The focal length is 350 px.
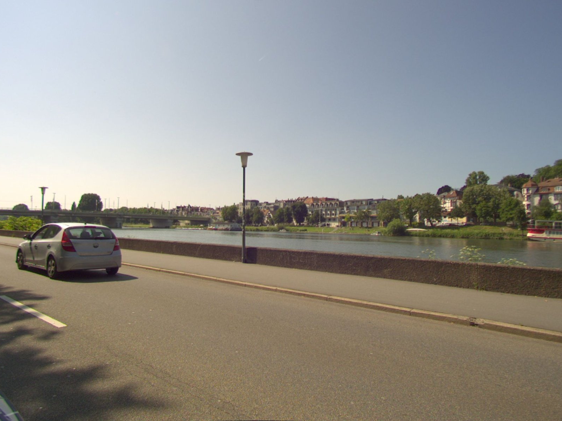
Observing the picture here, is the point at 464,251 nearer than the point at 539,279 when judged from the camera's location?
No

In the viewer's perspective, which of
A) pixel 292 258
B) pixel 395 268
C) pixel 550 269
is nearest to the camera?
pixel 550 269

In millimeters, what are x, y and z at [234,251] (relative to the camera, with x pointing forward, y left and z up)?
(13008, 1741, -1498)

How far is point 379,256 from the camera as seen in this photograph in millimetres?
9837

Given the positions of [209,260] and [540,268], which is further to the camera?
[209,260]

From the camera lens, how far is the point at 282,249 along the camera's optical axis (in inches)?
480

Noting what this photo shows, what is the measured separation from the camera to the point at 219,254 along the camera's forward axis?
13.5 metres

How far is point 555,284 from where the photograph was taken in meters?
7.47

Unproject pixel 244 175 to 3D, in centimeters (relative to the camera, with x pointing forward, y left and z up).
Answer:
(1282, 136, 126)

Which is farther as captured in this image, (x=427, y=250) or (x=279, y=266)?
(x=279, y=266)

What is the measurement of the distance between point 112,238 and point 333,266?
616 cm

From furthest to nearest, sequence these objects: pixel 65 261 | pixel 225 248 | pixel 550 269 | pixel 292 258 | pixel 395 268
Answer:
pixel 225 248
pixel 292 258
pixel 395 268
pixel 65 261
pixel 550 269

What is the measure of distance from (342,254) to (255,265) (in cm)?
329

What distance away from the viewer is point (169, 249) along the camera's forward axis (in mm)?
15523

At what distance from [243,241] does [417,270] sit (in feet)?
19.7

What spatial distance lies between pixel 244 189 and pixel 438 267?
22.5ft

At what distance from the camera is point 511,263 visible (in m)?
9.38

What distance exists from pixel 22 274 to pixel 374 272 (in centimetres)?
983

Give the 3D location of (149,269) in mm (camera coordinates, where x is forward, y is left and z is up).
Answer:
(11263, 4309, -1895)

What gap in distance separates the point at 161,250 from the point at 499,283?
42.7 ft

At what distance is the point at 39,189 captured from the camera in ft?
84.2

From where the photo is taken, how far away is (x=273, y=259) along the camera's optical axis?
1190 centimetres

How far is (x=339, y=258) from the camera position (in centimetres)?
1043
